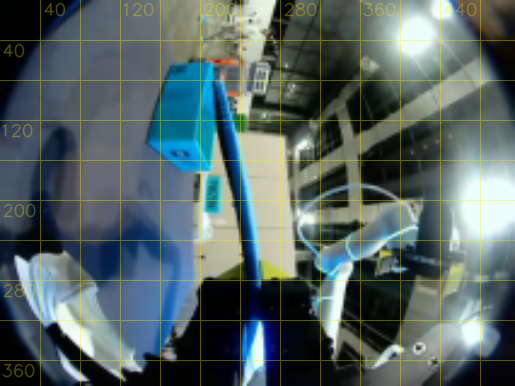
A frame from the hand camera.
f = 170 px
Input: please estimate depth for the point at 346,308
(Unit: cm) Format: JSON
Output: {"answer_cm": 472}
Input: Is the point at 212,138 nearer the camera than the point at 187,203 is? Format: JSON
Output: {"answer": true}
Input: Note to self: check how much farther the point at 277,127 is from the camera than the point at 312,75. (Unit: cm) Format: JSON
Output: {"answer_cm": 240}
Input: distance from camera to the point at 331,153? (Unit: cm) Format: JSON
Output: {"answer_cm": 626}
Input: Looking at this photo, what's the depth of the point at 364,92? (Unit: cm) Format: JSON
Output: {"answer_cm": 454}
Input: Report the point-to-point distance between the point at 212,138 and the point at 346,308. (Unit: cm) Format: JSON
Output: {"answer_cm": 699}
